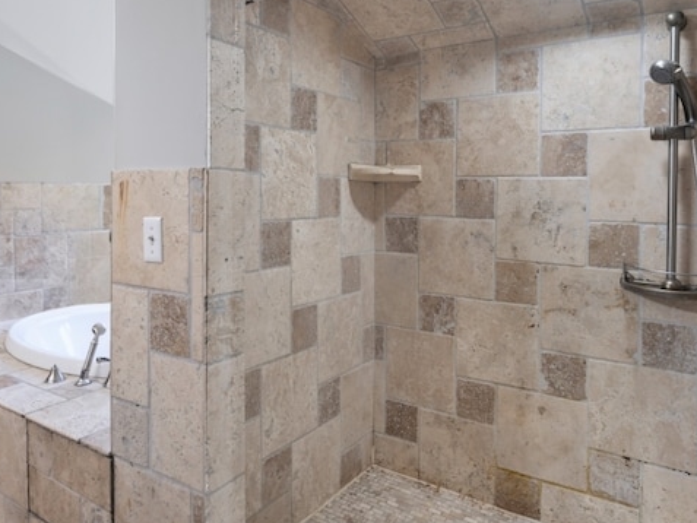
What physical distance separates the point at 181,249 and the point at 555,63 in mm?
1454

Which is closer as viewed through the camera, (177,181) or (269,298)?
(177,181)

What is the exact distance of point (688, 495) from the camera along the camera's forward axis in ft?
5.97

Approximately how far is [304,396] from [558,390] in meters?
0.91

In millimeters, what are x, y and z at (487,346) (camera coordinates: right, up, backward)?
(529, -328, -2121)

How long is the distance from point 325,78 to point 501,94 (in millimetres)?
657

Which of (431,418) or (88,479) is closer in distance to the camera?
(88,479)

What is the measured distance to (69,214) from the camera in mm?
3170

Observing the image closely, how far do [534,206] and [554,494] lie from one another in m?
1.05

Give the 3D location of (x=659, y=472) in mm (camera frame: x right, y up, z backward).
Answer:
(1013, -691, -1858)

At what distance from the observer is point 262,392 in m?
1.78

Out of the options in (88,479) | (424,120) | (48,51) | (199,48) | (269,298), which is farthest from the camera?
(48,51)

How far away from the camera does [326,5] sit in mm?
1958

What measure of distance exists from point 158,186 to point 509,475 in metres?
1.67

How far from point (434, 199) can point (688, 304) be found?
92 cm

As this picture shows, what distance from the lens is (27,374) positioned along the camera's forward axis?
2046 mm

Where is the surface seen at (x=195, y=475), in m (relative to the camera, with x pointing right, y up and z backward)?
(-0.38, -0.53, -1.30)

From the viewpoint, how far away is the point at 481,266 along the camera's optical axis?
2.11 meters

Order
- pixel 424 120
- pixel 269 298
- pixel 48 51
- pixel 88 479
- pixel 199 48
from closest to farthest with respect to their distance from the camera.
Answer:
pixel 199 48 < pixel 88 479 < pixel 269 298 < pixel 424 120 < pixel 48 51

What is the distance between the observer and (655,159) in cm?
181

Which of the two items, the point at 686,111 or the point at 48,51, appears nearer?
the point at 686,111

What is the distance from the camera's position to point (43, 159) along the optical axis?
3.07 meters

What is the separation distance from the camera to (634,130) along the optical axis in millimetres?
1836
